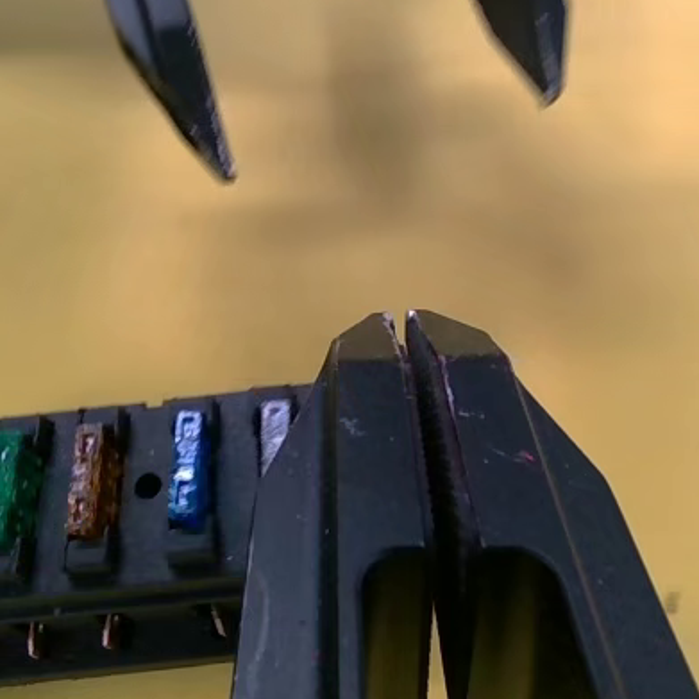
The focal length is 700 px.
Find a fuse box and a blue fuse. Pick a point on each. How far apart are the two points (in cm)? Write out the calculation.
Fuse box: pixel (72, 544), depth: about 12.1 cm
Blue fuse: pixel (190, 478), depth: about 12.4 cm
Gap in the image plane: about 2.3 cm
Depth gap = 12.4 - 12.1 = 0.3 cm
Straight-line distance = sqrt(gap in the image plane^2 + depth gap^2) = sqrt(2.3^2 + 0.3^2) = 2.3 cm
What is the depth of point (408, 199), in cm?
19.8
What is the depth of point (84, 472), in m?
0.126
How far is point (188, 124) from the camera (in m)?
0.143
